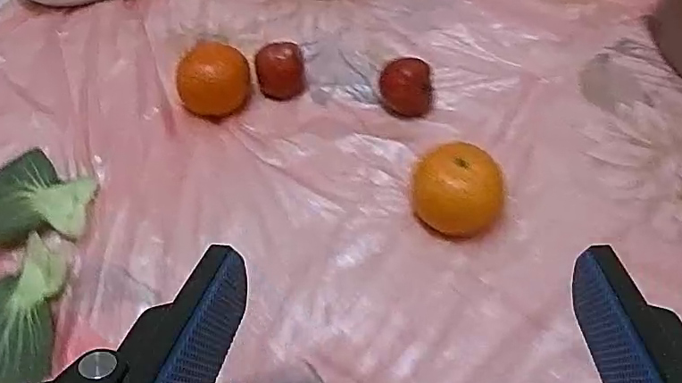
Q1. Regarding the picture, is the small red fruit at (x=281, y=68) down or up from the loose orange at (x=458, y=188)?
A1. up

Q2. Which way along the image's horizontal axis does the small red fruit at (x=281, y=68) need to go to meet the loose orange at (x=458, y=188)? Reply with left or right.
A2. right

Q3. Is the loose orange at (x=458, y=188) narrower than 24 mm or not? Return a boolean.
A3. false

